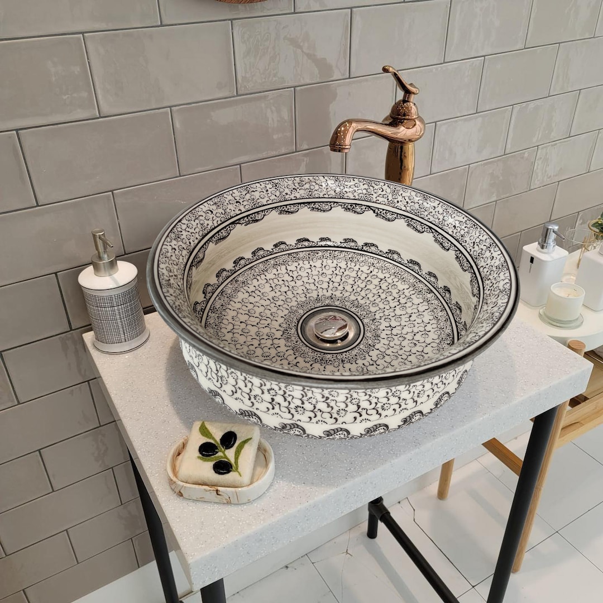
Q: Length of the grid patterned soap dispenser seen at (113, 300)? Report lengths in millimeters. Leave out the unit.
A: 167
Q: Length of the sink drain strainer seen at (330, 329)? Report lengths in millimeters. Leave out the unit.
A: 83
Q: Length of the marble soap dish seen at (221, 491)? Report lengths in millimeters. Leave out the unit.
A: 120
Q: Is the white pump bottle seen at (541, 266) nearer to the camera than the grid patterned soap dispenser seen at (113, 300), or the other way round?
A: grid patterned soap dispenser
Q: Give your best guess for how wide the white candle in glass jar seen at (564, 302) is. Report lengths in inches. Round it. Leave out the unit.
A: 3
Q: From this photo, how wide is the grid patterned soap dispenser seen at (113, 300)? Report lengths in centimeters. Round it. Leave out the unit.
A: 7
